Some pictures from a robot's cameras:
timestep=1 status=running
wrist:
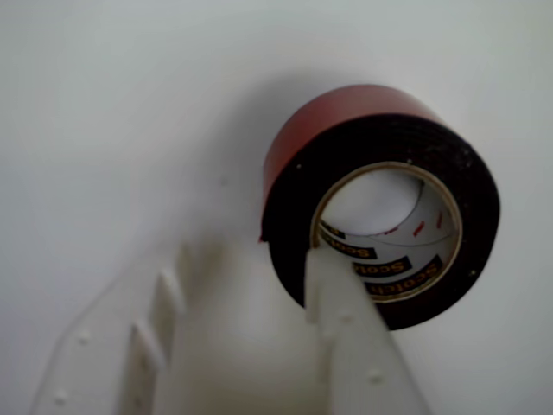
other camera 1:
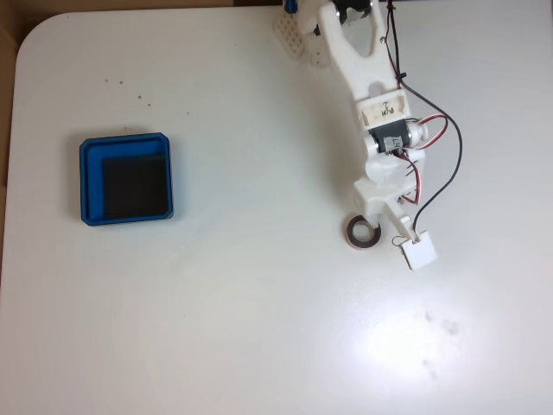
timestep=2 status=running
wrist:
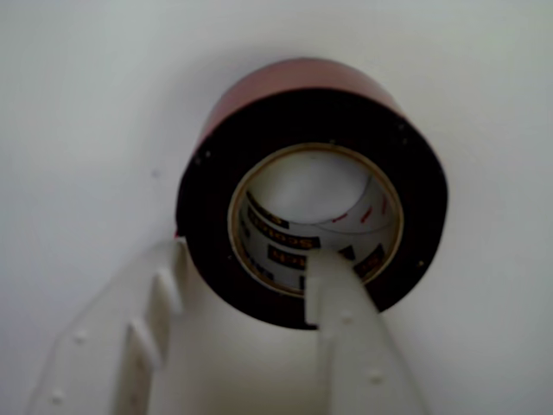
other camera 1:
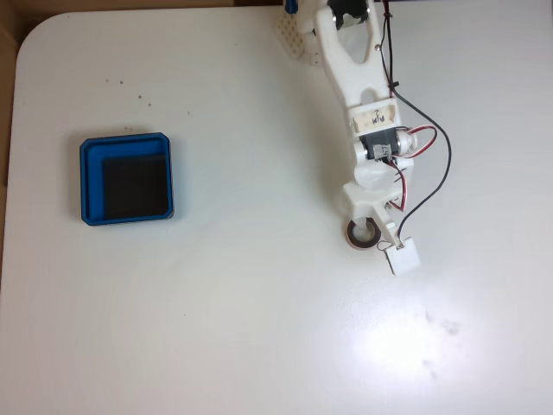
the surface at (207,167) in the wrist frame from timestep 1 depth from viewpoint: 0.126 m.
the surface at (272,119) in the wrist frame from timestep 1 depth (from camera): 0.120 m.
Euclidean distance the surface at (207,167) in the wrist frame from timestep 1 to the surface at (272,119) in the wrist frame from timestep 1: 0.047 m.
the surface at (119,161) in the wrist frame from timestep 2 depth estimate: 0.119 m.
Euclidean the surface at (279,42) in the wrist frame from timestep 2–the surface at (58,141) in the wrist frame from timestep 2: 0.130 m.
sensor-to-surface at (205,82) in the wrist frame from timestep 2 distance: 0.110 m.
